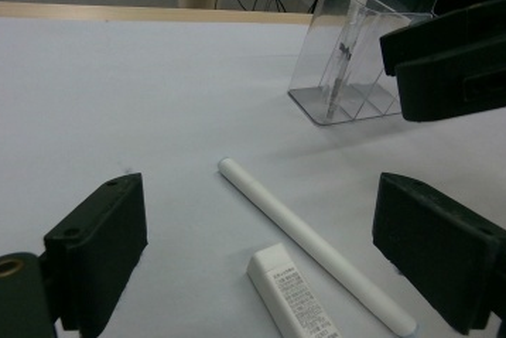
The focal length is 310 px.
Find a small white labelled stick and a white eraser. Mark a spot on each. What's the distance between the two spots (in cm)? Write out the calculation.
Small white labelled stick: pixel (397, 320), depth ≈ 15.8 cm
White eraser: pixel (303, 321), depth ≈ 13.4 cm
Offset in the image plane ≈ 5.6 cm
Depth offset = 15.8 − 13.4 = 2.4 cm
Total distance = √(offset in the image plane² + depth offset²) = √(5.6² + 2.4²) = 6.1 cm
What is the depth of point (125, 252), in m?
0.08
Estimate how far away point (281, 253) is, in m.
0.16
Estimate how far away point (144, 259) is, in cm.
16.1
